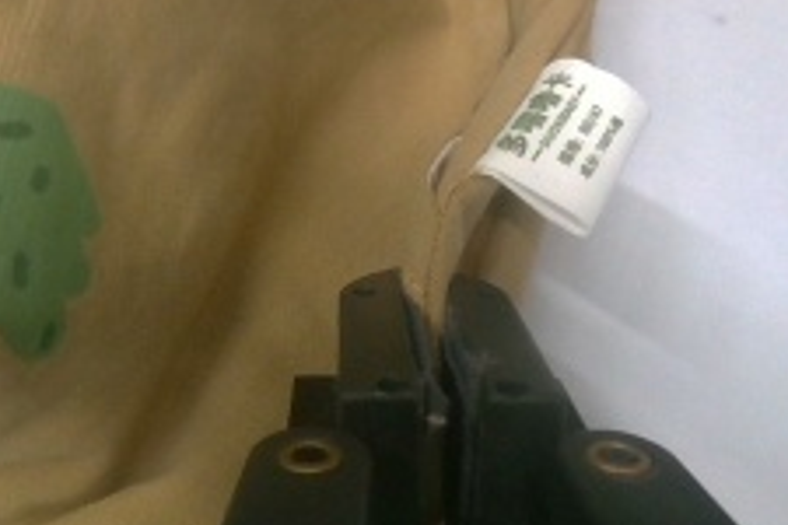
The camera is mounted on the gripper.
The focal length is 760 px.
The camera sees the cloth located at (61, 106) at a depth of 8 cm.
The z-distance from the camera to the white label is 9 cm.
